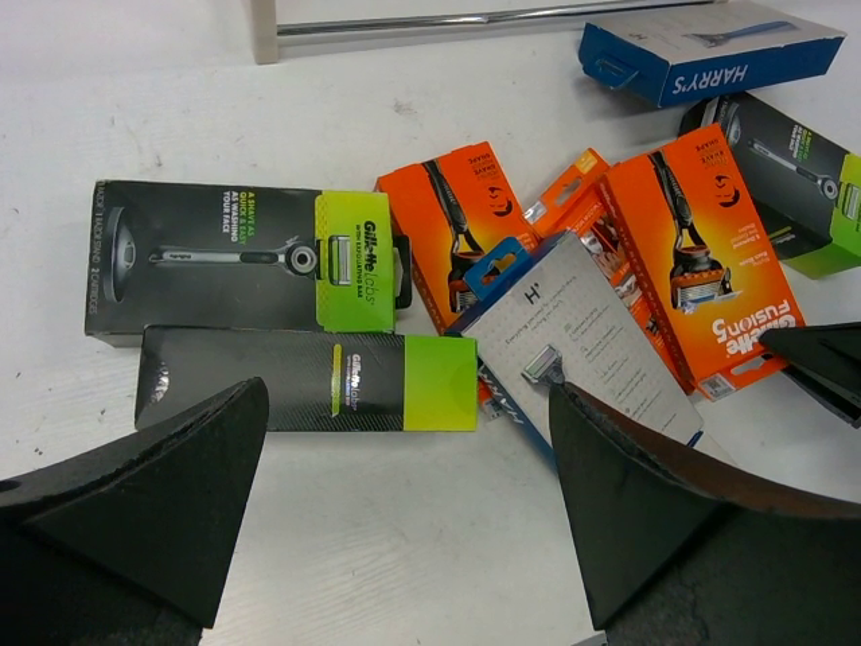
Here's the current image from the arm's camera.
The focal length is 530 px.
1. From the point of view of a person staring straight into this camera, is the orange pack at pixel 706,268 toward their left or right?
left
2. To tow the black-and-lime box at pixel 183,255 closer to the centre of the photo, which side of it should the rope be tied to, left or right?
right
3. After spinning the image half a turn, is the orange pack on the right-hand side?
no
